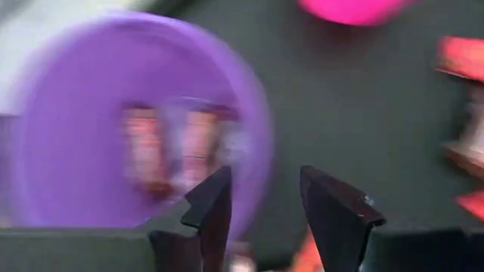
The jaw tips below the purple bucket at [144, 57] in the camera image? Yes
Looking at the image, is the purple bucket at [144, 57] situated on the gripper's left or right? Left
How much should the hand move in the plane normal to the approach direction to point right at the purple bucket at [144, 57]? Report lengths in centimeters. 8.2 cm left and 5.0 cm up
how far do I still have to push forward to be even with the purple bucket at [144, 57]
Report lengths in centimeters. 8.8 cm
